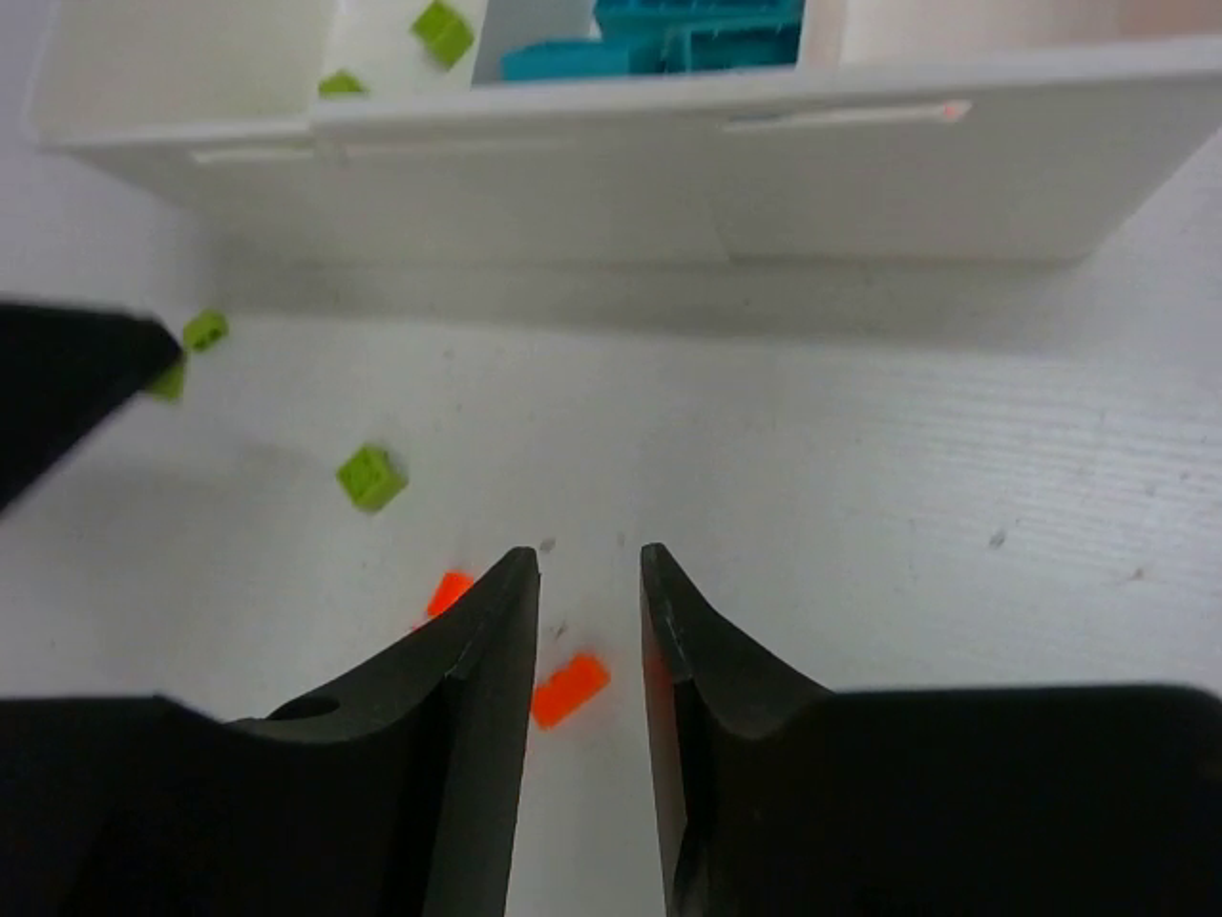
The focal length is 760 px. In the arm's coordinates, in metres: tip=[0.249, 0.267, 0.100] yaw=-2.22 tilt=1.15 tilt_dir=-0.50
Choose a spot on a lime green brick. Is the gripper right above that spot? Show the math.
Lime green brick: at (205, 329)
Where the gripper would land: (687, 592)
Error right in the picture ≈ -0.187 m
Error up in the picture ≈ 0.109 m
Picture right, in the arm's axes = (cos(yaw), sin(yaw)) = (cos(-2.22), sin(-2.22)) = (-0.605, -0.797)
Picture up, in the arm's axes = (-sin(yaw), cos(yaw)) = (0.797, -0.605)
Move = error right * picture right + error up * picture up = -0.187 * (-0.605, -0.797) + 0.109 * (0.797, -0.605) = (0.200, 0.083) m
Goal = tip + move = (0.249, 0.267) + (0.200, 0.083) = (0.449, 0.350) m
Distance to move = sqrt(0.200^2 + 0.083^2) = 0.217 m
Lined up (within 0.02 m)? 0.217 >= 0.02, so no
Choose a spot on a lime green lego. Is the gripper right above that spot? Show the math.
Lime green lego: at (371, 478)
Where the gripper would land: (687, 592)
Error right in the picture ≈ -0.104 m
Error up in the picture ≈ 0.041 m
Picture right, in the arm's axes = (cos(yaw), sin(yaw)) = (cos(-2.22), sin(-2.22)) = (-0.605, -0.797)
Picture up, in the arm's axes = (-sin(yaw), cos(yaw)) = (0.797, -0.605)
Move = error right * picture right + error up * picture up = -0.104 * (-0.605, -0.797) + 0.041 * (0.797, -0.605) = (0.096, 0.058) m
Goal = tip + move = (0.249, 0.267) + (0.096, 0.058) = (0.345, 0.325) m
Distance to move = sqrt(0.096^2 + 0.058^2) = 0.112 m
Lined up (within 0.02 m)? 0.112 >= 0.02, so no
